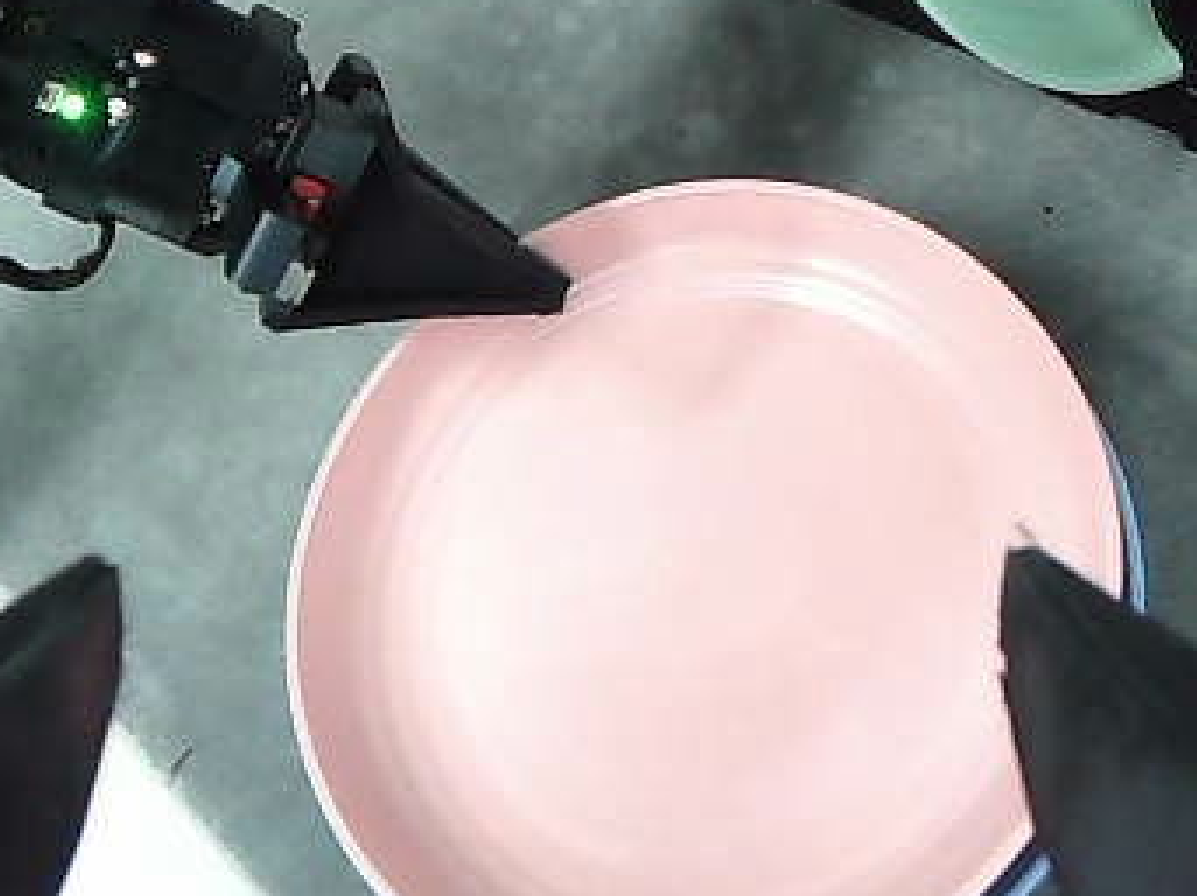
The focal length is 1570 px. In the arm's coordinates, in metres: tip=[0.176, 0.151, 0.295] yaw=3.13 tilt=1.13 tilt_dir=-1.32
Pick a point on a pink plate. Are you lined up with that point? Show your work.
Pink plate: at (708, 586)
Going straight down, the gripper lands: below the picture
Gap right in the picture ≈ -0.087 m
Gap up in the picture ≈ 0.134 m
Picture right, in the arm's axes = (cos(yaw), sin(yaw)) = (cos(3.13), sin(3.13)) = (-1.000, 0.012)
Picture up, in the arm's axes = (-sin(yaw), cos(yaw)) = (-0.012, -1.000)
Move = gap right * picture right + gap up * picture up = -0.087 * (-1.000, 0.012) + 0.134 * (-0.012, -1.000) = (0.085, -0.135) m
New position = tip + move = (0.176, 0.151) + (0.085, -0.135) = (0.261, 0.016) m
Distance to move = sqrt(0.085^2 + (-0.135)^2) = 0.160 m
Lined up (within 0.02 m)? 0.160 >= 0.02, so no
